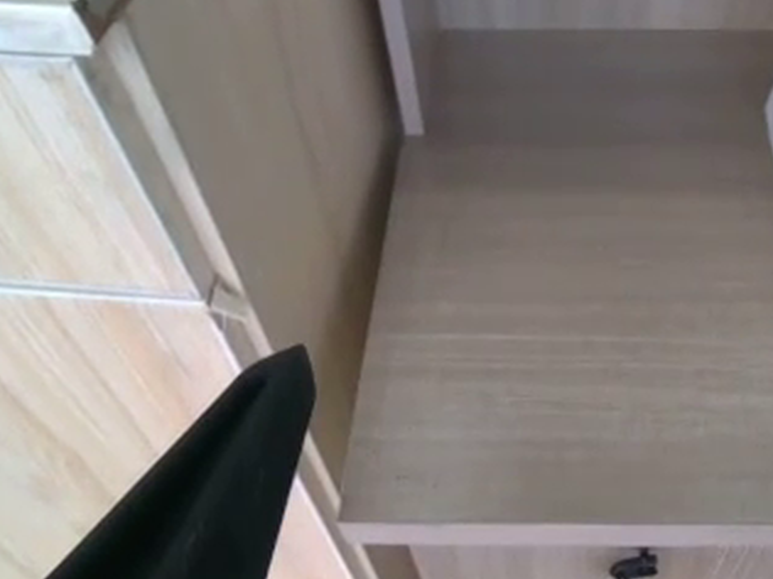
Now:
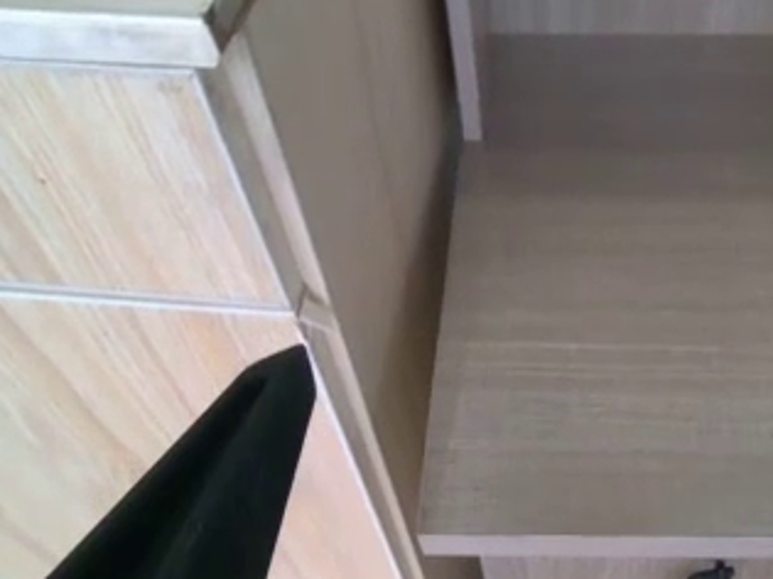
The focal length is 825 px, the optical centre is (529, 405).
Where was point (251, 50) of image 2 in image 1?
[134, 38]
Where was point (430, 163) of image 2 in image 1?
[368, 157]
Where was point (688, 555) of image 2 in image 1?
[614, 543]
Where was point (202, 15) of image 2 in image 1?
[72, 3]
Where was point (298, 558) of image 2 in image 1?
hidden
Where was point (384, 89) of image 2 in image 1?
[308, 82]
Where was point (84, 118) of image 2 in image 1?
out of view
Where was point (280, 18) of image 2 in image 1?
[172, 8]
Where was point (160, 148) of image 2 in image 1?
[51, 137]
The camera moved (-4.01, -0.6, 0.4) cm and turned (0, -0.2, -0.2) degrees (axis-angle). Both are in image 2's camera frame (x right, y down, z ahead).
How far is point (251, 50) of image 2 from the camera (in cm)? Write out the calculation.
Match in image 1: (134, 38)
Lens distortion: small
With the camera's turn undone = (134, 38) rotated by (0, 0.2, 0.2) degrees = (139, 37)
Disparity in x = 139 - 251 = -112 px
Pixels from centre = 139 - 529 = -390 px
Depth = (focal length × move right - pixels from centre × move ahead) / disparity = (825 × (-4.01) - (-390) × 0.4) / (-112) = (-3308.25 - (-156)) / (-112) = -3152.25 / (-112) = 28.1 cm
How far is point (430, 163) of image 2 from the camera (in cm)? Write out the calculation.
Match in image 1: (368, 157)
Lens distortion: small
With the camera's turn undone = (368, 157) rotated by (0, 0.2, 0.2) degrees = (372, 157)
Disparity in x = 372 - 430 = -58 px
Pixels from centre = 372 - 529 = -157 px
Depth = (focal length × move right - pixels from centre × move ahead) / disparity = (825 × (-4.01) - (-157) × 0.4) / (-58) = (-3308.25 - (-62.8)) / (-58) = -3245.45 / (-58) = 56.0 cm
